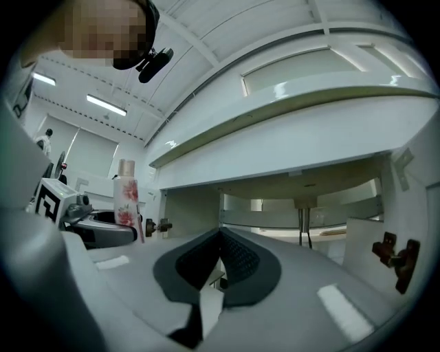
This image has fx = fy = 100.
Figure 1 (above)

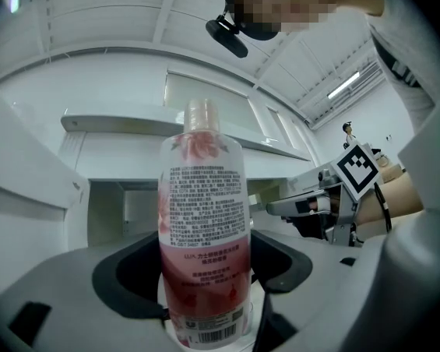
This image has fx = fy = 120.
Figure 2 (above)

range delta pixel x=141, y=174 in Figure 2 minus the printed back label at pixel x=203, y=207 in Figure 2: 8.5 cm
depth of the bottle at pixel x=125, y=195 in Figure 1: 13.4 cm
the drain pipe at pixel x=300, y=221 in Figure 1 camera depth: 27.9 cm
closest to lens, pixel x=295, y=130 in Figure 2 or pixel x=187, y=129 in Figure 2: Pixel x=187, y=129 in Figure 2
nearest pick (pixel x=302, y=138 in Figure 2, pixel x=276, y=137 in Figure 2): Pixel x=276, y=137 in Figure 2
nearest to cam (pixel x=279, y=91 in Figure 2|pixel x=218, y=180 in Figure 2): Pixel x=218, y=180 in Figure 2
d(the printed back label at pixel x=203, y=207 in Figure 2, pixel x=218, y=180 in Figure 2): 2.0 cm
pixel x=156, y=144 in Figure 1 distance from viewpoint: 246.7 cm
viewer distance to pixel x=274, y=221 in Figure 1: 44.6 cm
